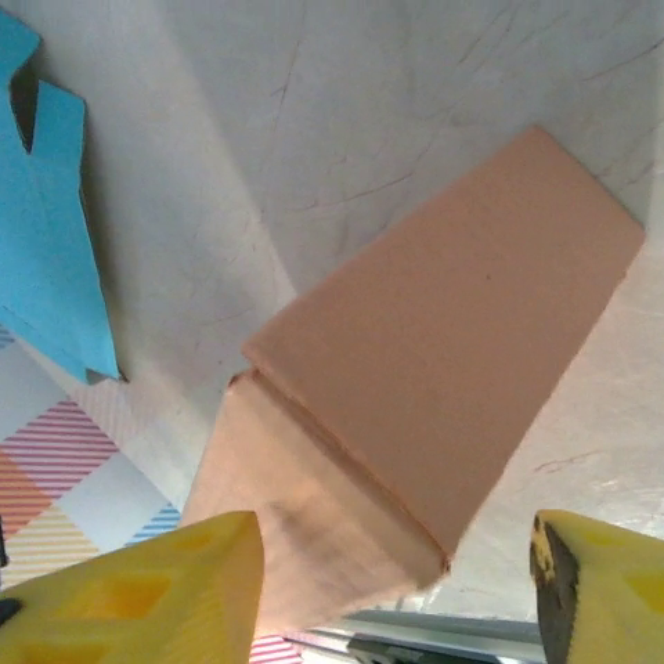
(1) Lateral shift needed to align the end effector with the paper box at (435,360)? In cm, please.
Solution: 0.6 to the right
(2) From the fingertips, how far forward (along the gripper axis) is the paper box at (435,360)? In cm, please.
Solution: 1.0
